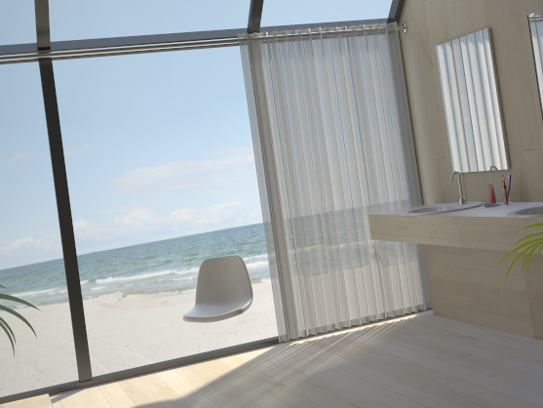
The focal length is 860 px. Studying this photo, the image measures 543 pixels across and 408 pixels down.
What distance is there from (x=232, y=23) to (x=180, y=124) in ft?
6.91

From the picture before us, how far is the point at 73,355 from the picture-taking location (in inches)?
616

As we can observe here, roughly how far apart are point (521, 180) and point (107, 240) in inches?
456

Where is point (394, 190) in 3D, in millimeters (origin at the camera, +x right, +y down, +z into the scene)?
(870, -92, 6085)

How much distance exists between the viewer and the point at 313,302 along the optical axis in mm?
5940

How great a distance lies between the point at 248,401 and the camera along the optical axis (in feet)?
15.1

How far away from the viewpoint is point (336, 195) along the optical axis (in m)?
5.98

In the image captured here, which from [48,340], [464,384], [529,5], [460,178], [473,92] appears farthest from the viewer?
[48,340]

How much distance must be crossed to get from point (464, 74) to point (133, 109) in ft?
36.3

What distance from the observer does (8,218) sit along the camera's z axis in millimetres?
15284

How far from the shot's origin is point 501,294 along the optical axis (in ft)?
17.1

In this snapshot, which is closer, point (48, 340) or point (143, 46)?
point (143, 46)

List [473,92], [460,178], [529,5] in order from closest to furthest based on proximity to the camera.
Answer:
[529,5] < [473,92] < [460,178]

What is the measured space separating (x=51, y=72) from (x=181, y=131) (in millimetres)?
10477

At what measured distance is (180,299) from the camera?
16.0 meters

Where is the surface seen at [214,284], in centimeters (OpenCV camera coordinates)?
(-35, 50, 552)

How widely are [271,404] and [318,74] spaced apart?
2.43m

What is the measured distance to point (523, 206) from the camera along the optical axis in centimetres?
479

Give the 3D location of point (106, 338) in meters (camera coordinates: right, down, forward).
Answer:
(-2.88, 2.34, 15.77)

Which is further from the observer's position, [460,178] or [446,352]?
[460,178]

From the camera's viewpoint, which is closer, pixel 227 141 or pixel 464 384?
pixel 464 384

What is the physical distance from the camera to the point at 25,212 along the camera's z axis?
50.4ft

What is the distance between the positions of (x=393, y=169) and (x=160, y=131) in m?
10.2
